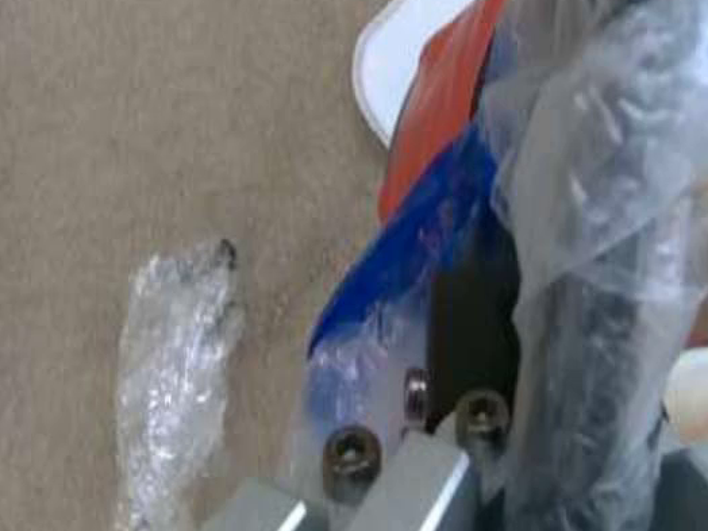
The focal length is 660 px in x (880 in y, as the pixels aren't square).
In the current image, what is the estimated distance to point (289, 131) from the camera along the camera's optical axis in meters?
0.463

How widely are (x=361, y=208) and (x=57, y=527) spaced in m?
0.237

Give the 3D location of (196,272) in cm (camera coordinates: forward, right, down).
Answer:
(41.9, -9.3, 0.3)

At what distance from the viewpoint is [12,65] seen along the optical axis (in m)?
0.425

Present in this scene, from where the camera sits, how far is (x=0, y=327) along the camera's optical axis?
1.365 ft

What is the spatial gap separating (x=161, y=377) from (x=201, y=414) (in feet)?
0.090

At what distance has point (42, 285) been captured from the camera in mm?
423

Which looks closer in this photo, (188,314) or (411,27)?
(188,314)

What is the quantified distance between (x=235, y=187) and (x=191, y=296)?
0.070 meters

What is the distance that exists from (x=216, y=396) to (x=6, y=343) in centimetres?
12.5

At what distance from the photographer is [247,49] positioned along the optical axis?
0.459 metres

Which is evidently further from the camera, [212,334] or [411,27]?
[411,27]

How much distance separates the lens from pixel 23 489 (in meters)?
0.415

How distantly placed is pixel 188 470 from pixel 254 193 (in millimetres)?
139

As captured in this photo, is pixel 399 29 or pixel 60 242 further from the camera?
pixel 399 29

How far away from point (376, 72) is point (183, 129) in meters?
0.135

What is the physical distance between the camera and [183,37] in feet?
1.474

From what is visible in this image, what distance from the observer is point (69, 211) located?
42.8 cm

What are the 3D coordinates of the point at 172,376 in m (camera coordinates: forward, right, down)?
(0.394, -0.101, 0.047)

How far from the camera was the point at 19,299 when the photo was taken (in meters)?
0.420

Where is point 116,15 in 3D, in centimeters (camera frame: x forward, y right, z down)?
(44.0, -14.8, -11.9)
